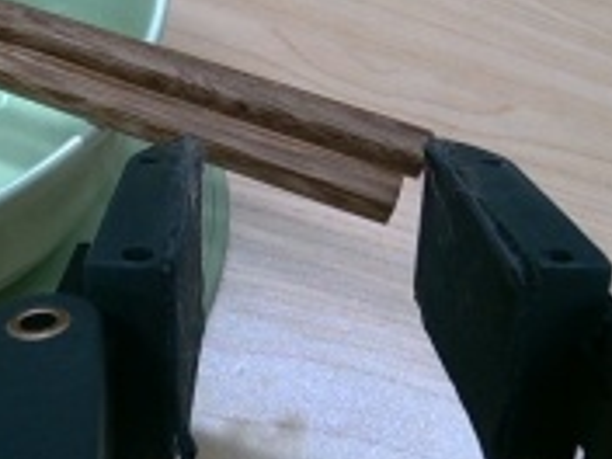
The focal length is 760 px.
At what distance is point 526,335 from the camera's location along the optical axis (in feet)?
0.246

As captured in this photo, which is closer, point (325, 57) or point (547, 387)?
point (547, 387)

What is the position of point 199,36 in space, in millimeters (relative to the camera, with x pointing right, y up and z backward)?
(-32, 59, -224)

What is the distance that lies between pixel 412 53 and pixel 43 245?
0.149 m

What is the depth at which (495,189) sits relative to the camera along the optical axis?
8.7 cm

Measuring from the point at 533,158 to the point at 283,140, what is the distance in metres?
0.146

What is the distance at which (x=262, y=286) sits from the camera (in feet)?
0.604

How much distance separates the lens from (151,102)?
0.311ft

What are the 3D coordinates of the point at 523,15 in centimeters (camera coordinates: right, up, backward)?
(7.4, 7.3, -25.9)

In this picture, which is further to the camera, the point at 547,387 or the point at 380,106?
the point at 380,106

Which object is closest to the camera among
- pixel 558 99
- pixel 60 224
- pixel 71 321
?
pixel 71 321

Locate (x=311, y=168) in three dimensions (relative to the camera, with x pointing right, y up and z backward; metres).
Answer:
(0.000, 0.008, -0.095)

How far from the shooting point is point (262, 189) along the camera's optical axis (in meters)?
0.199

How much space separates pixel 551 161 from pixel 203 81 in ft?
0.507

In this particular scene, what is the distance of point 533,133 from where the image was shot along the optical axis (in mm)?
230

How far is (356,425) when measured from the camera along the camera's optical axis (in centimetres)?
17.0

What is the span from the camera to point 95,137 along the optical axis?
9.9 cm

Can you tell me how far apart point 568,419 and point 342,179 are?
37 mm

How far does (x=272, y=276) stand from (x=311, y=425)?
0.037 meters

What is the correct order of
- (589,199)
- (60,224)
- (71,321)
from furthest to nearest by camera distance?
(589,199) > (60,224) > (71,321)

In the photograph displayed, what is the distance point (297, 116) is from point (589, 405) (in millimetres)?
46

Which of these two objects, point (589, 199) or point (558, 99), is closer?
point (589, 199)

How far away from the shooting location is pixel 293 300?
0.184 metres
